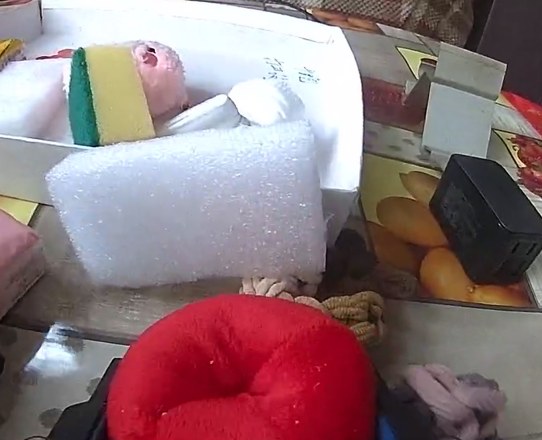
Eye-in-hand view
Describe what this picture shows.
A tabletop with a food-patterned covering holds an open white box of assorted items, a white foam block, a black block-shaped object, knotted rope and a red plush object in the foreground.
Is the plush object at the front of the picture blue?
No, the plush object at the front is red.
Tell me which of the black cube near x=489, y=227 and the white foam slab near x=194, y=207 is more distant from the lens. Reply in plain English.
The black cube is deeper.
How far is the surface at x=399, y=56 from me, looking through this camera? Reply in plain English.
39.7 centimeters or so.
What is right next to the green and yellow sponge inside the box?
A fuzzy pink object is right next to the sponge.
